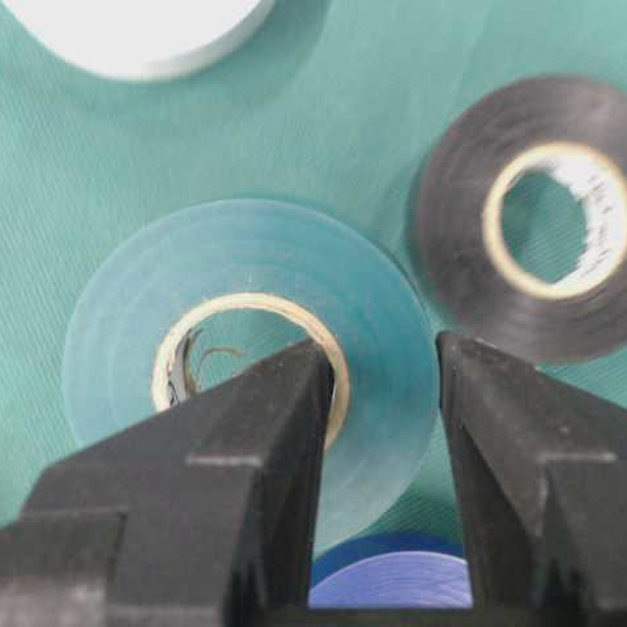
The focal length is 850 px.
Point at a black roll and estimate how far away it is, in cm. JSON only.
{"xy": [571, 127], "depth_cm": 20.8}
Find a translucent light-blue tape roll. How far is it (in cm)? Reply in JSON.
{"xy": [217, 251], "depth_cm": 15.2}
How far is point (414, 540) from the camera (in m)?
0.221
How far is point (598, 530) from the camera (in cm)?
7.7
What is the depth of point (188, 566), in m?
0.078
